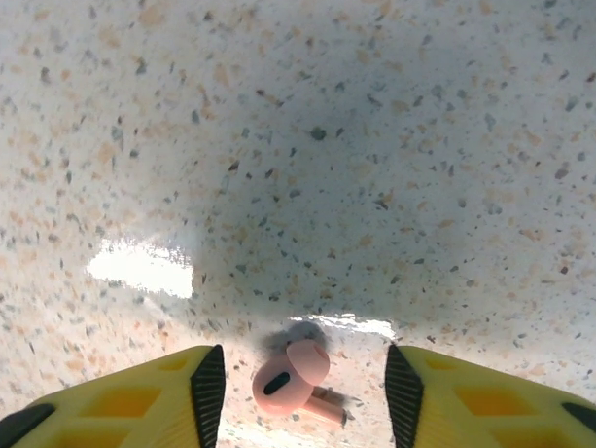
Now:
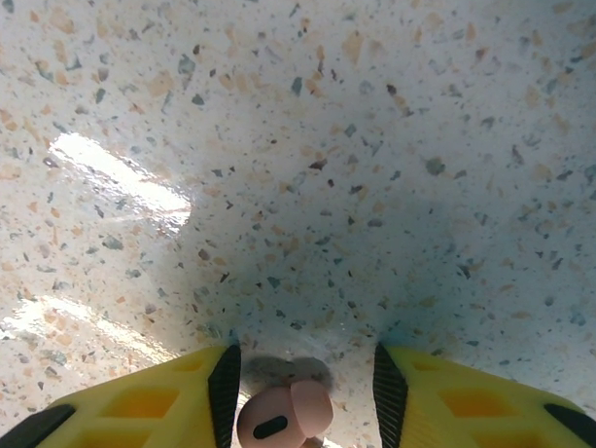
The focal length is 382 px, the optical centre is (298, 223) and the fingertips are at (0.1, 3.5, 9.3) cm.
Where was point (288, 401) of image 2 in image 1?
[287, 361]
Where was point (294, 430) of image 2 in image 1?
[298, 382]
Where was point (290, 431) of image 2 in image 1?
[294, 383]
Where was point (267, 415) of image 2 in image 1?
[274, 374]
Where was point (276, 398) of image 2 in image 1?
[279, 361]
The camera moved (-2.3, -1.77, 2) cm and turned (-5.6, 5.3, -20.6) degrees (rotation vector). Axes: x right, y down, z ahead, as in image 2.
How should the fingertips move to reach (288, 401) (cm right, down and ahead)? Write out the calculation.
In image 1: (287, 361)
Lens distortion: small
With the camera's turn undone = (287, 361) rotated by (5.6, -5.3, 20.6) degrees = (212, 304)
Shift in y = 304 - 401 = -97 px
Pixels from centre = 304 - 223 = 81 px
Depth = (focal length · move down - pixels from centre · move ahead) / shift = (382 · (-1.77) - 81 · 2) / (-97) = (-676.14 - 162) / (-97) = -838.14 / (-97) = 8.6 cm
Right of the camera = (x - centre x) · depth / focal length = (288 - 298) · 8.6 / 382 = -0.2 cm
Down from the camera = (y - centre y) · depth / focal length = (401 - 223) · 8.6 / 382 = 4.0 cm
Offset = (right, down, depth) - fingertips = (-0.2, 4.0, 8.6) - (0.1, 3.5, 9.3) = (-0.3, 0.5, -0.7) cm
Between the fingers? yes
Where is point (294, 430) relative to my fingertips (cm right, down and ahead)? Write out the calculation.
In image 1: (298, 382)
Lens distortion: small
With the camera's turn undone = (298, 382) rotated by (5.6, -5.3, 20.6) degrees = (216, 326)
Shift in y = 326 - 430 = -104 px
Pixels from centre = 326 - 223 = 103 px
Depth = (focal length · move down - pixels from centre · move ahead) / shift = (382 · (-1.77) - 103 · 2) / (-104) = (-676.14 - 206) / (-104) = -882.14 / (-104) = 8.5 cm
Right of the camera = (x - centre x) · depth / focal length = (294 - 298) · 8.5 / 382 = -0.1 cm
Down from the camera = (y - centre y) · depth / focal length = (430 - 223) · 8.5 / 382 = 4.6 cm
Offset = (right, down, depth) - fingertips = (-0.1, 4.6, 8.5) - (0.1, 3.5, 9.3) = (-0.2, 1.1, -0.8) cm
Between the fingers? yes
